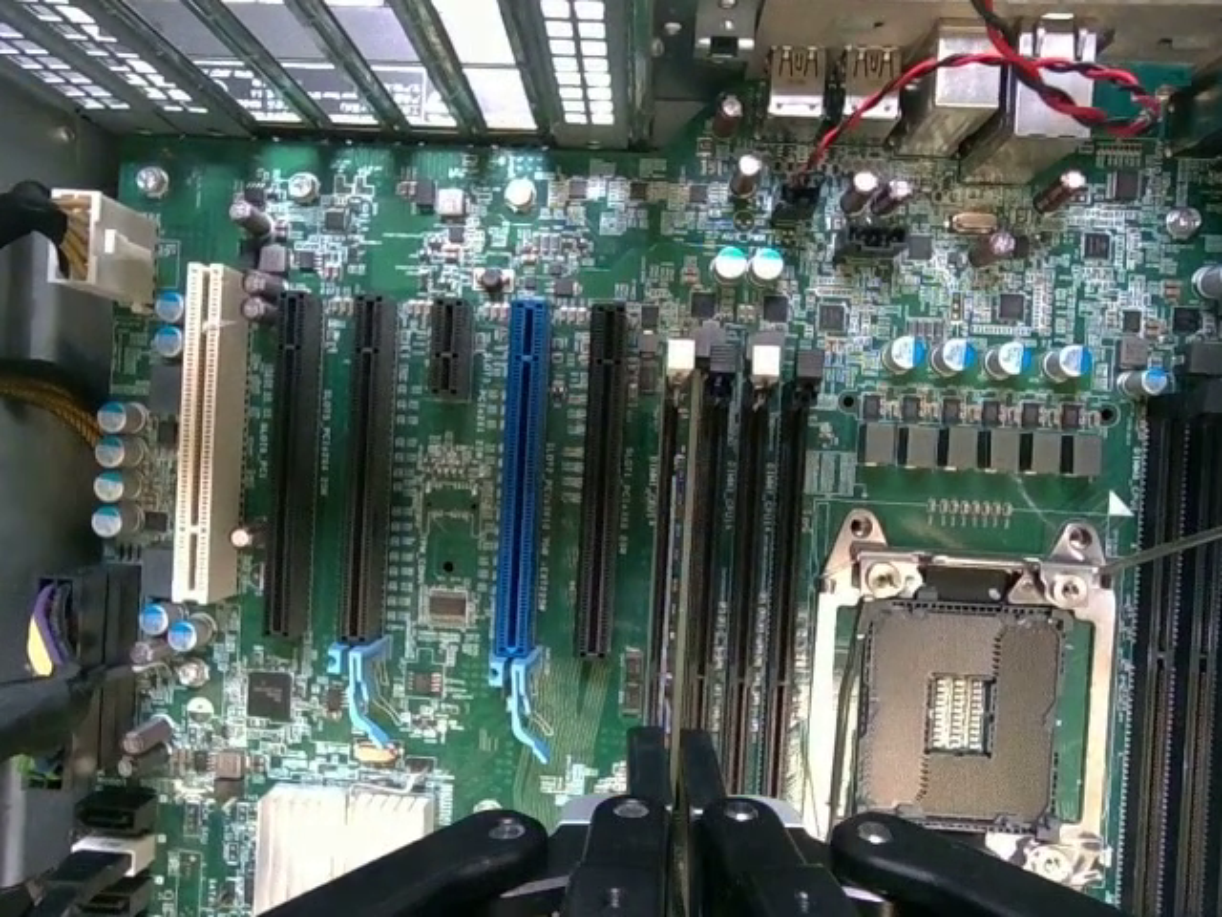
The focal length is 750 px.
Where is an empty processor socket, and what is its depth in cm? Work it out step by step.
Pixel: (967, 698)
Edge pixels: (953, 824), (965, 603)
Size in pixels = √((965 - 953)² + (824 - 603)²) = 221 px
Actual size ≈ 5.8 cm
Distance from the camera = focal length · actual size / size in pixels = 750 · 5.8 / 221 = 19.7 cm
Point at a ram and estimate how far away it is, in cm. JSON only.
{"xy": [676, 554], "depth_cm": 19.7}
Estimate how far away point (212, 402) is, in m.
0.188
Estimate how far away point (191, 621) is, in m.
0.196
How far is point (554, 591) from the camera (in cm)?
20.0
